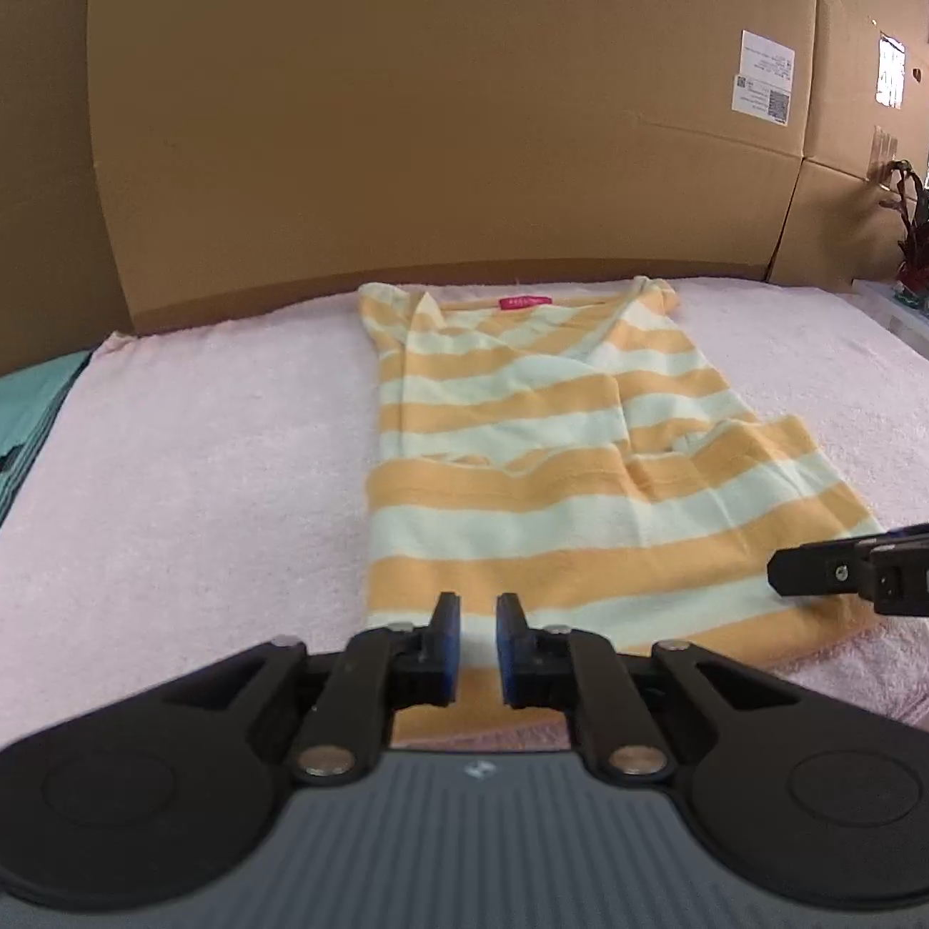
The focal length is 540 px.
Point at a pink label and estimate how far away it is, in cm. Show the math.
Location: (509, 301)
Endpoints: (498, 304), (551, 299)
Span in the image = sqrt((551 - 498)^2 + (304 - 299)^2) = 53 px
Actual span: about 4.1 cm
Depth = focal length * actual span / span in the image = 540 * 4.1 / 53 = 41.8 cm
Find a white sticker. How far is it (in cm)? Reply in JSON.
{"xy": [755, 98], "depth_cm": 36.0}
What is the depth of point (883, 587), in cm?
12.2
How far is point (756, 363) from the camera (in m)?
0.355
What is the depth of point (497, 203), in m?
0.400
